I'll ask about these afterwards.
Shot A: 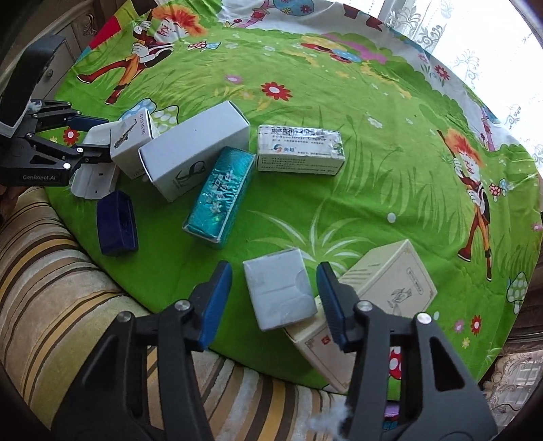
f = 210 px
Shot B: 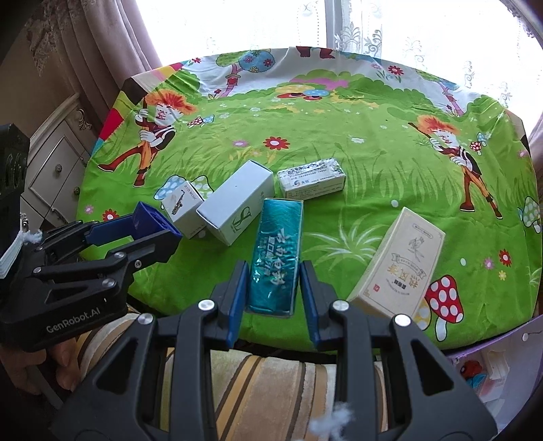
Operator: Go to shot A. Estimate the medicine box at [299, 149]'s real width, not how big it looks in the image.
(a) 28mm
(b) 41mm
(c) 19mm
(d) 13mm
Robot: (b) 41mm
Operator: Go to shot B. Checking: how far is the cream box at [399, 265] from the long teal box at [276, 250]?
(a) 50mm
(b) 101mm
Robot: (b) 101mm
